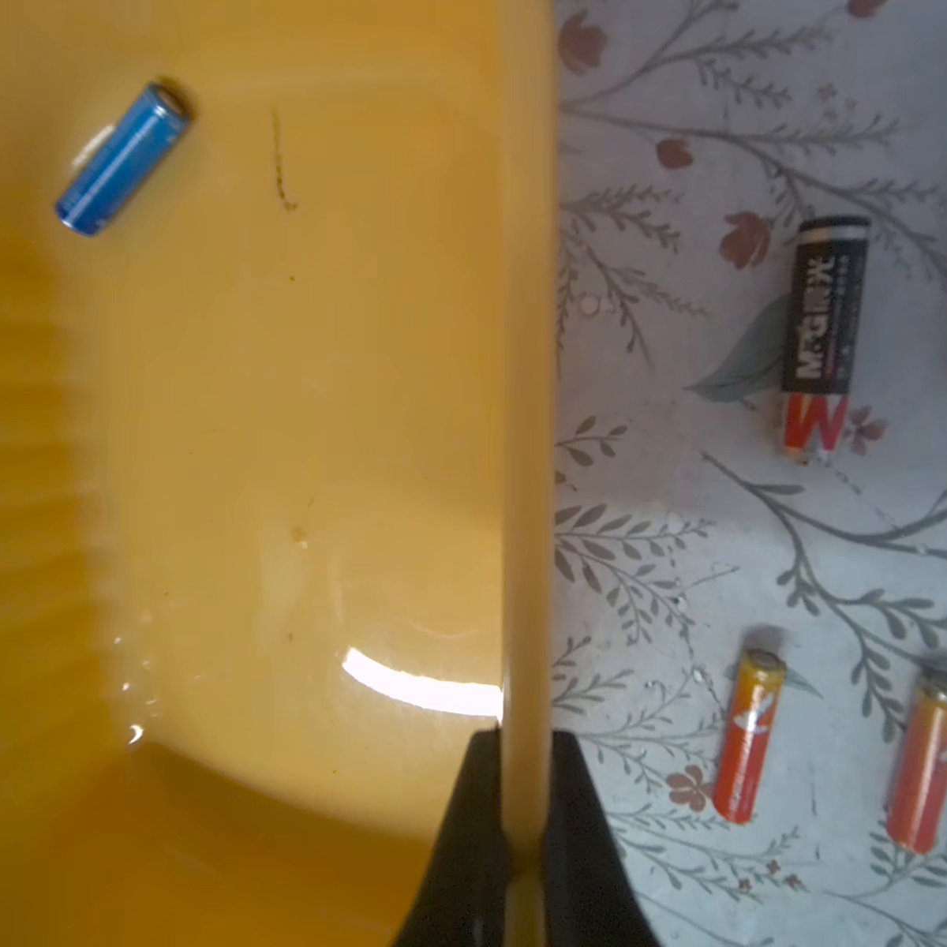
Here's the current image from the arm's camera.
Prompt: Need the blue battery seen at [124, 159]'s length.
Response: 4.5 cm.

